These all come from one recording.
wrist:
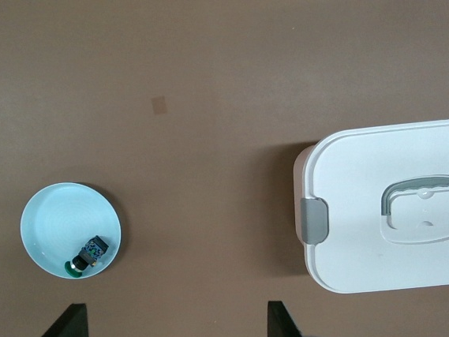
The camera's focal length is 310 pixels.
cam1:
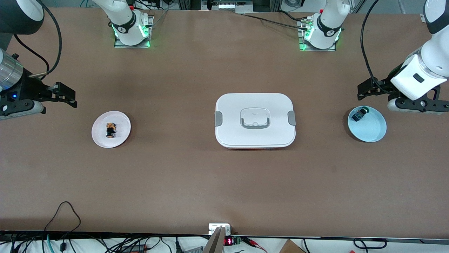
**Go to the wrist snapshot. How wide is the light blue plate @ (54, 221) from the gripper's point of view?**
0.19 meters

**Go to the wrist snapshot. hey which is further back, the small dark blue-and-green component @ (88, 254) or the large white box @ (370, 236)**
the small dark blue-and-green component

